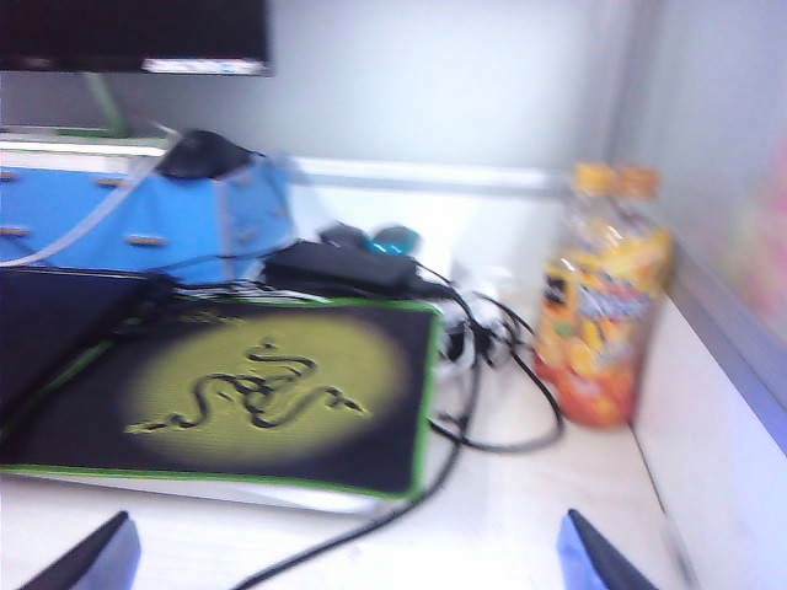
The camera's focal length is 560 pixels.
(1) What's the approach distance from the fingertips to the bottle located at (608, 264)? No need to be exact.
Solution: about 317 millimeters
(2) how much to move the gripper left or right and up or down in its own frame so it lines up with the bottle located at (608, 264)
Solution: 160 millimeters right / 123 millimeters down
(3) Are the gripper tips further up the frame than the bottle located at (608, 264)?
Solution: no
